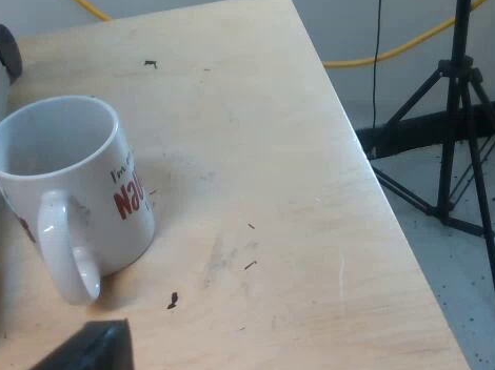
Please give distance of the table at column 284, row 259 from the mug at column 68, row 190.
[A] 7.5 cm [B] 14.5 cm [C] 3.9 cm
[B] 14.5 cm
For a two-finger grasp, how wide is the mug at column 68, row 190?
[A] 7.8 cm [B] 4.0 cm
[A] 7.8 cm
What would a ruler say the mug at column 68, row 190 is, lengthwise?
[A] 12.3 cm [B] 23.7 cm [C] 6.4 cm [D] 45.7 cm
[A] 12.3 cm
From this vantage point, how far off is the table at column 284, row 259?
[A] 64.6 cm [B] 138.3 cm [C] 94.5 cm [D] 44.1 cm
[D] 44.1 cm
